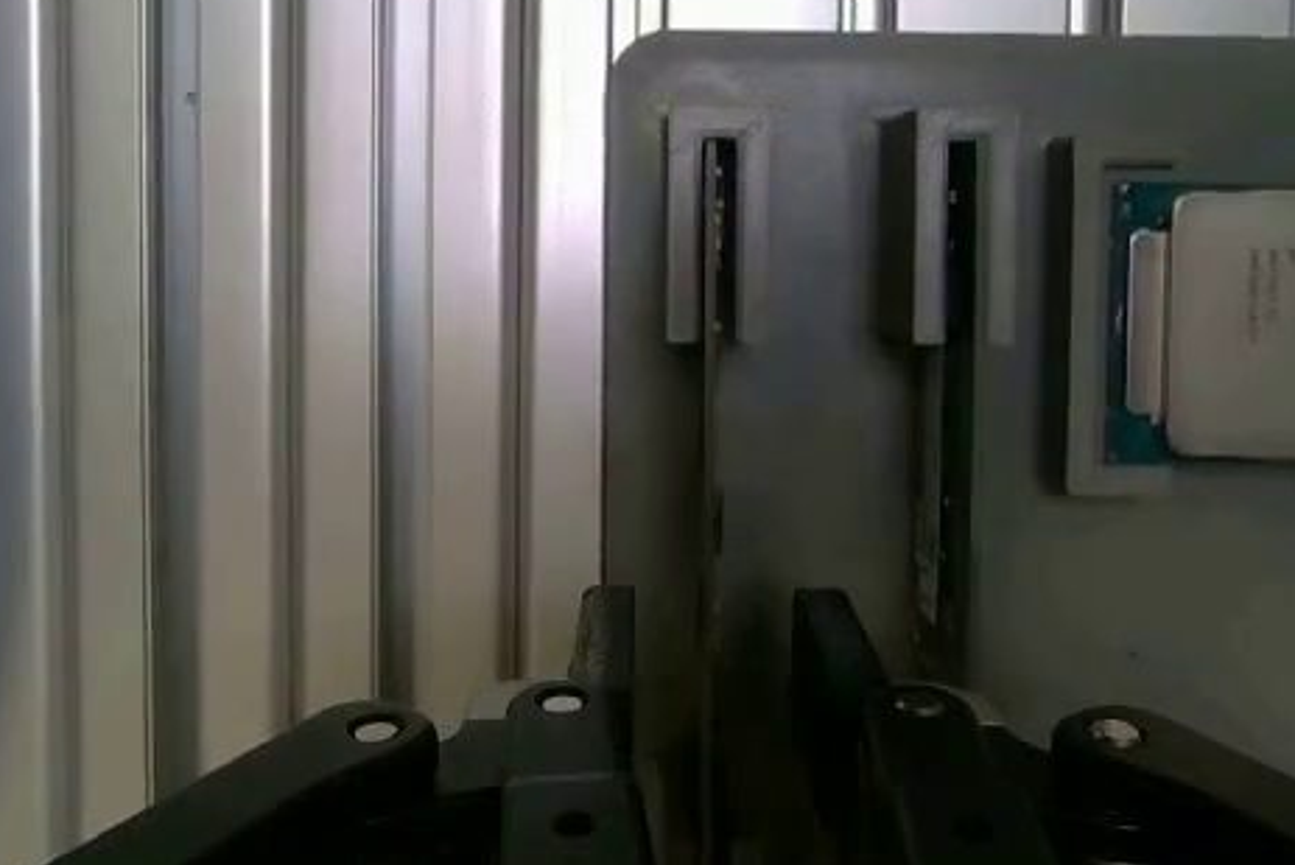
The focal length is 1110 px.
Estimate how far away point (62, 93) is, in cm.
18.7
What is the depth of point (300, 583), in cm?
19.1
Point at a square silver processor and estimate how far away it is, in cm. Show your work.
Location: (1285, 354)
Edge pixels: (1285, 191), (1285, 460)
Size in pixels = 460 - 191 = 269 px
True size ≈ 4.2 cm
Distance from the camera = focal length * true size / size in pixels = 1110 * 4.2 / 269 = 17.3 cm
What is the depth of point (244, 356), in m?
0.189
